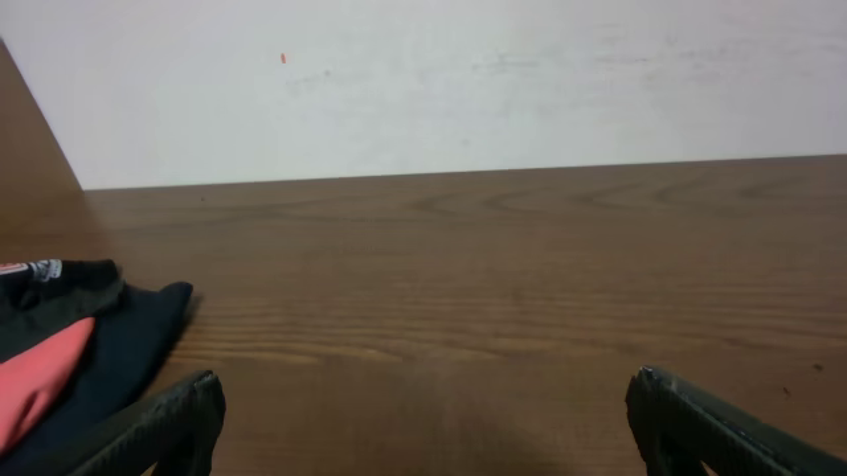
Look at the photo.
[request] Compared with the jaws, is the black fabric at pixel 136,328 on the left or the right?
[reply] My answer: left.
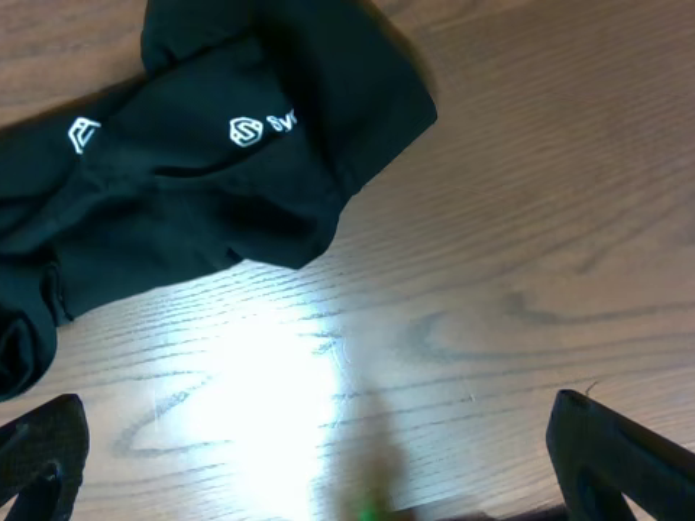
[request] Compared with the jaws, is the black garment at pixel 38,230 on the left or the right?
[reply] My answer: left.
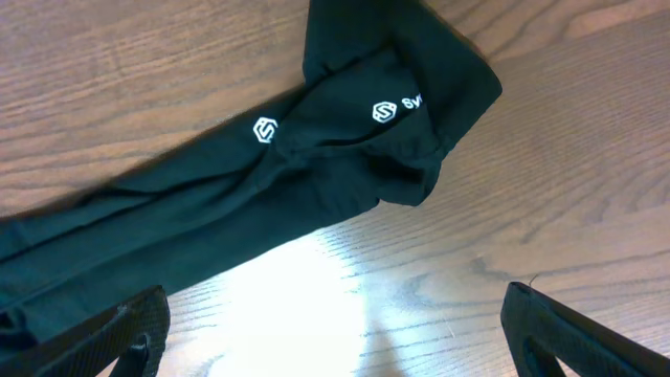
[request] Compared with the jaws, is the black garment at pixel 238,194 on the left or the right?
[reply] My answer: left.
